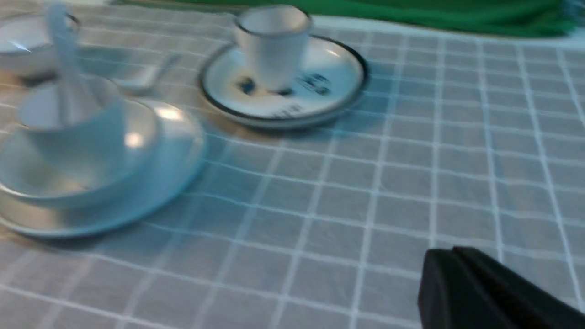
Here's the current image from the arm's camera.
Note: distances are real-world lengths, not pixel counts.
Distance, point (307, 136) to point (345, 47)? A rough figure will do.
Somewhere around 15 cm.
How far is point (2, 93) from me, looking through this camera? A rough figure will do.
Looks like 47 cm.
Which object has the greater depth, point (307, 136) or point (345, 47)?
Point (345, 47) is further away.
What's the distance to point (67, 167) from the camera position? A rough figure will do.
Roughly 31 cm.
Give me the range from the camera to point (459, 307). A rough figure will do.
It's about 9 cm away.
